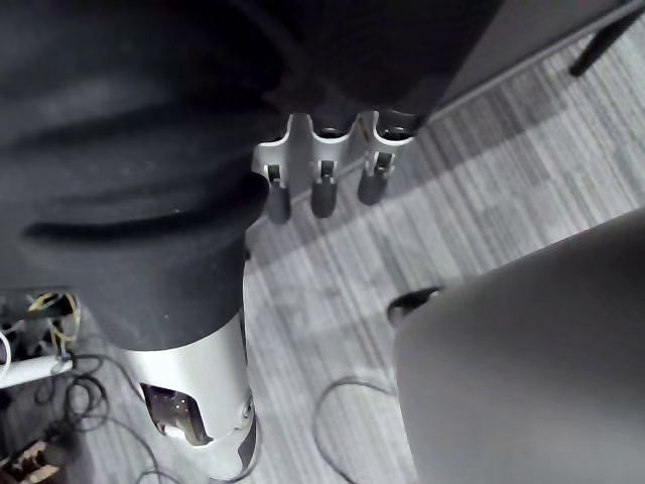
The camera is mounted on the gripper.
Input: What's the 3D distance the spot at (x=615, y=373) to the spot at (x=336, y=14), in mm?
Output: 140 millimeters
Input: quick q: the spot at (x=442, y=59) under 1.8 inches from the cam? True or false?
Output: false
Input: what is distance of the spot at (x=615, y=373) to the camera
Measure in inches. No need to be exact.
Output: 4 inches
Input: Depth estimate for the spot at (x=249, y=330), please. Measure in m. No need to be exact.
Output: 0.70 meters
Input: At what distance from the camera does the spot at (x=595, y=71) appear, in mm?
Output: 485 millimeters
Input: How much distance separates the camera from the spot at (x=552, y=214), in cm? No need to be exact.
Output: 50 centimeters
